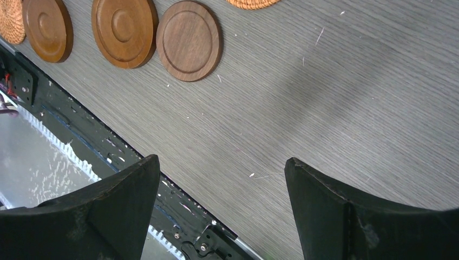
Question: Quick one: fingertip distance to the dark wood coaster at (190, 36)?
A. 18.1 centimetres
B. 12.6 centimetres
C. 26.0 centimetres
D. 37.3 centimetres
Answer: A

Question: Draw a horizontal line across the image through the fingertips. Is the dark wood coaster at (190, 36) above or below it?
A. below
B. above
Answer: B

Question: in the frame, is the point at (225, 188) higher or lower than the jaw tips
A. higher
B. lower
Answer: B

